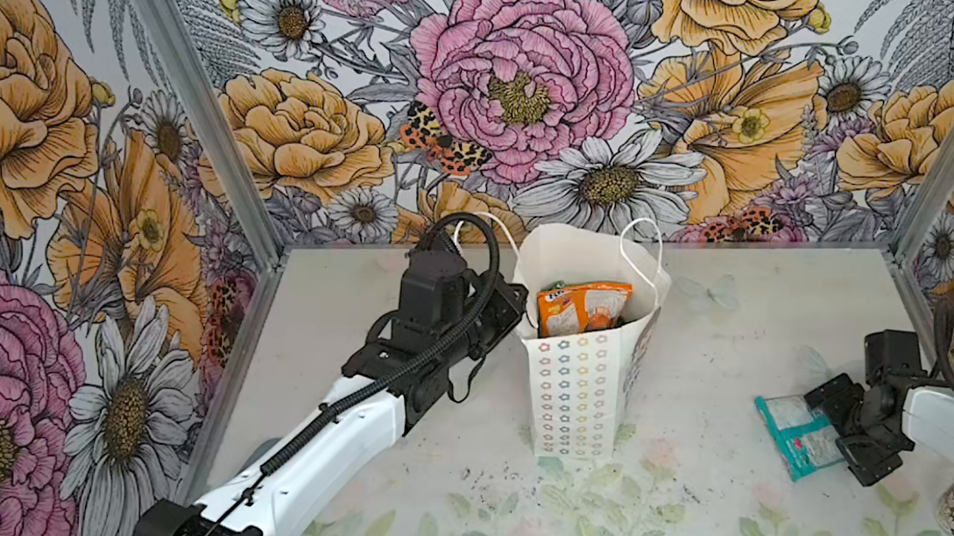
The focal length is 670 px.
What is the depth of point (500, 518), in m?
0.913
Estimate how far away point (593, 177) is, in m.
1.155
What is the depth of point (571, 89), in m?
1.033
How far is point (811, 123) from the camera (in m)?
1.085
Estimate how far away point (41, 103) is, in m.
0.721
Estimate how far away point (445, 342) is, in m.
0.602
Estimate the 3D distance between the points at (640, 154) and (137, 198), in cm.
74.7
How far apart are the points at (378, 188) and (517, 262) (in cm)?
45.0
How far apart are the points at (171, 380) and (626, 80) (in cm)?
81.3
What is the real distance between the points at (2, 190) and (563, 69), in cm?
70.2
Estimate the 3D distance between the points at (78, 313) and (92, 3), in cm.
37.7
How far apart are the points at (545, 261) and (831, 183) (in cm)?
57.3
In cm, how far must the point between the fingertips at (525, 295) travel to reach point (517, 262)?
4.4
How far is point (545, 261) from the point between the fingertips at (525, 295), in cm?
11.5
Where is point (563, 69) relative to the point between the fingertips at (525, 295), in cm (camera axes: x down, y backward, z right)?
-34.5, -16.2, 4.9
